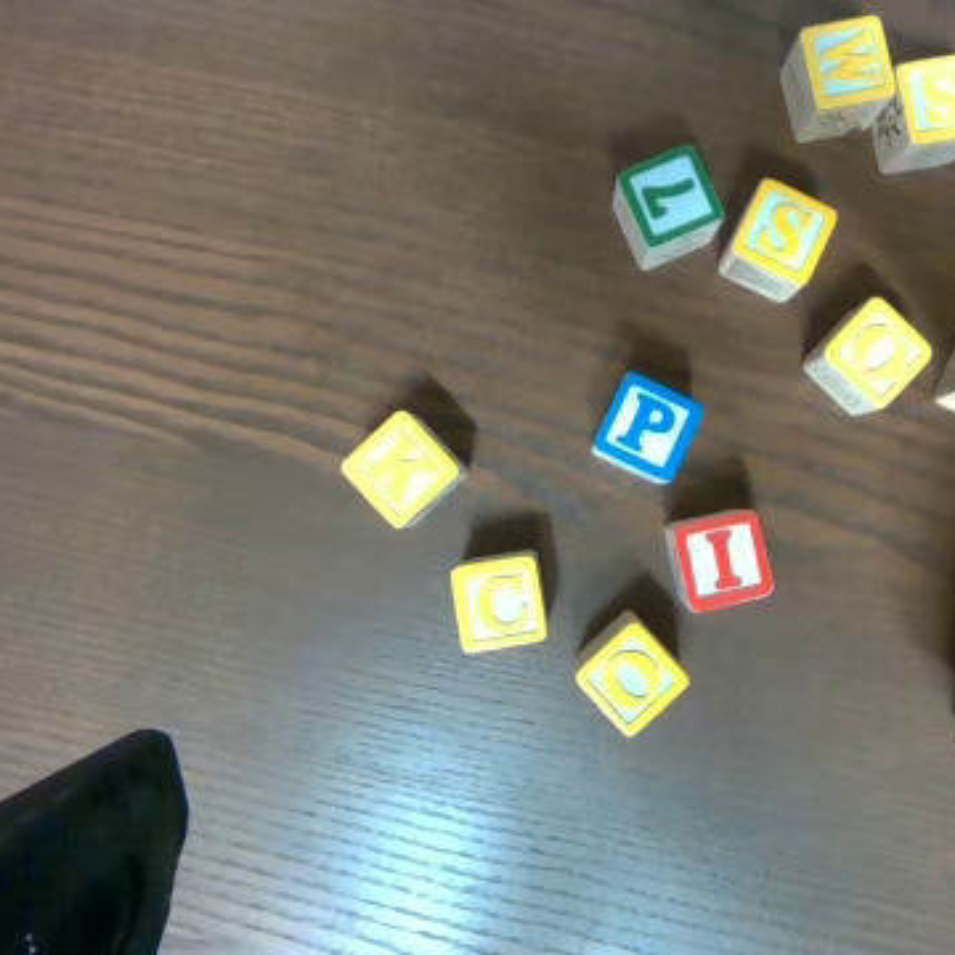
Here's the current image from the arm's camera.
Prompt: If you stuck a marker halfway between the yellow block @ column 494, row 584 and the blue letter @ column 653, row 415, which side of the marker would the yellow block @ column 494, row 584 be on, right or left?
Response: left

Prompt: Sorting the blue letter and the yellow block @ column 494, row 584 by pixel x in descending order, which comes first, the yellow block @ column 494, row 584 or the blue letter?
Response: the blue letter

